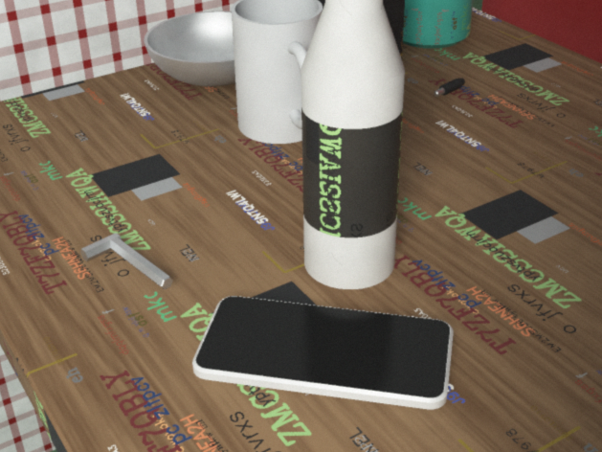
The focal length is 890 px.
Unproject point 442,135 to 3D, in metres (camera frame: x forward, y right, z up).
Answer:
(0.736, 0.117, 0.075)

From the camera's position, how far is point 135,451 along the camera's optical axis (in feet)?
1.507

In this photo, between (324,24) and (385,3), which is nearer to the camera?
(324,24)

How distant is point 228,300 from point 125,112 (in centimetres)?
29.4

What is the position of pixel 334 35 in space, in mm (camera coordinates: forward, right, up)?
(486, 18, 104)

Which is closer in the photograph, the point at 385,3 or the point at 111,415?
the point at 111,415

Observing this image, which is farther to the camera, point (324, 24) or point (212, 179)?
point (212, 179)

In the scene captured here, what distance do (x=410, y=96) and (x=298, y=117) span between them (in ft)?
0.460

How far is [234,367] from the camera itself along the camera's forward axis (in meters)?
0.498

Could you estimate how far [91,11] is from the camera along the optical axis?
3.863 ft

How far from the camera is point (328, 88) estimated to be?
49.4cm

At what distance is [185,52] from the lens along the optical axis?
862mm

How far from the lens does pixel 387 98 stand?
1.639 feet

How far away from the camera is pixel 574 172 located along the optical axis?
0.683 m

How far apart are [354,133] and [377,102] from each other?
22 mm

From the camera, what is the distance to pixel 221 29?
0.875 meters

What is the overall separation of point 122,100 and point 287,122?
173 mm
